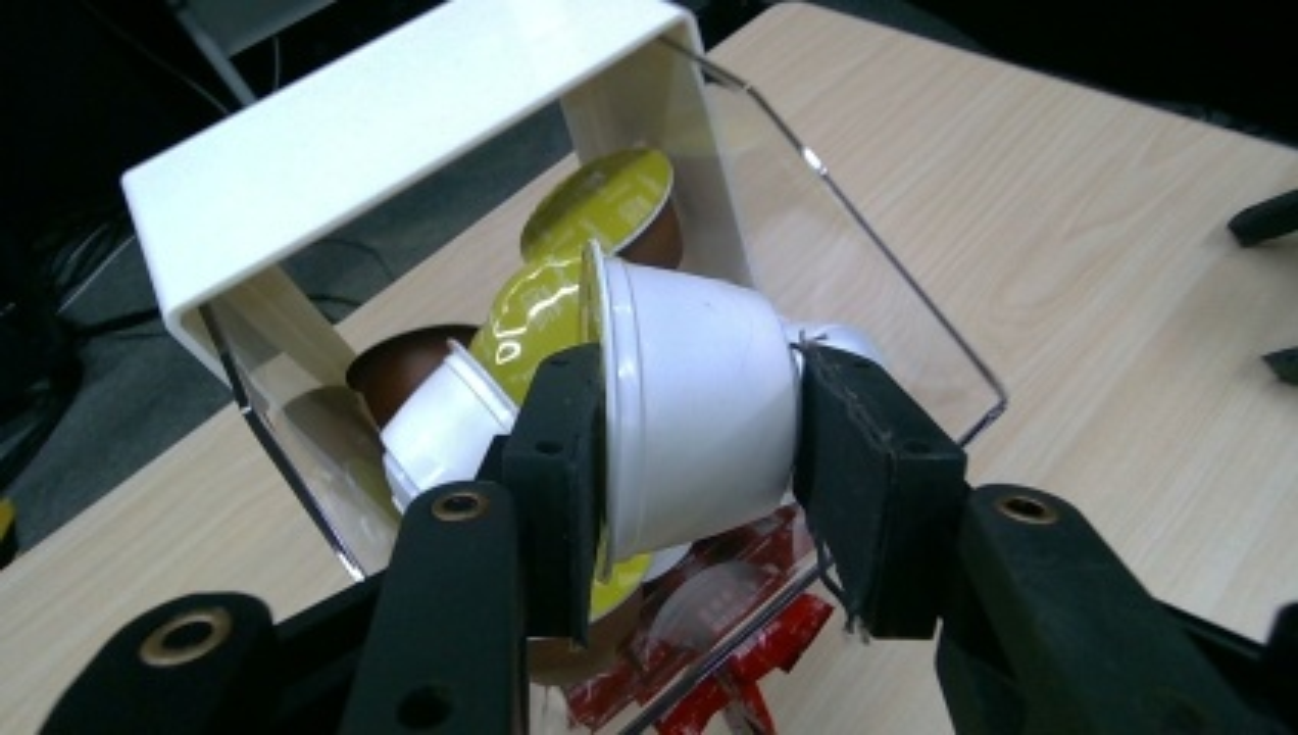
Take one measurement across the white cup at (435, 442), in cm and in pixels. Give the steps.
True size ≈ 3.3 cm
Edges: (396, 493), (488, 375)
Size in the image = sqrt((488 - 396)^2 + (493 - 375)^2) = 150 px
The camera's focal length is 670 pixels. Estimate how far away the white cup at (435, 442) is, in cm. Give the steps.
Distance from the camera = focal length * true size / size in the image = 670 * 3.3 / 150 = 14.7 cm
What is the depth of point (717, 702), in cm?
21.4
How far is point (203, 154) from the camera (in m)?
0.163
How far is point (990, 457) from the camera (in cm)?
33.8
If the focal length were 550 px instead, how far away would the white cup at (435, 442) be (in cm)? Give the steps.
Distance from the camera = focal length * true size / size in the image = 550 * 3.3 / 150 = 12.1 cm
